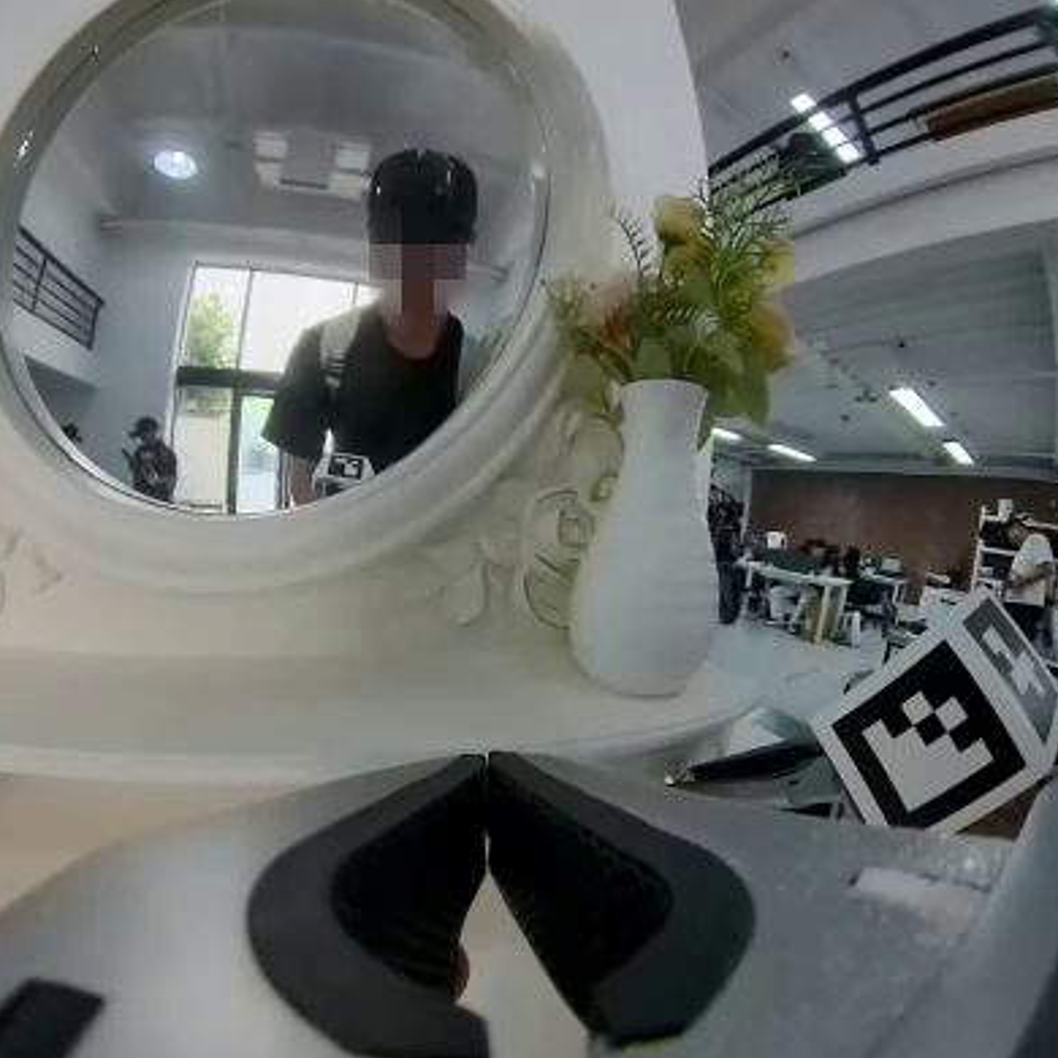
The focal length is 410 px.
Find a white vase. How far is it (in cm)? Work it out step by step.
Pixel: (644, 603)
Endpoints: (592, 538), (709, 538)
Apparent size = 709 - 592 = 117 px
Physical size ≈ 7.4 cm
Distance from the camera = focal length × physical size / apparent size = 410 × 7.4 / 117 = 25.9 cm
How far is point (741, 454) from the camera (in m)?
4.064
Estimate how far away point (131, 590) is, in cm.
21.1
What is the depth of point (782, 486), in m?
4.145
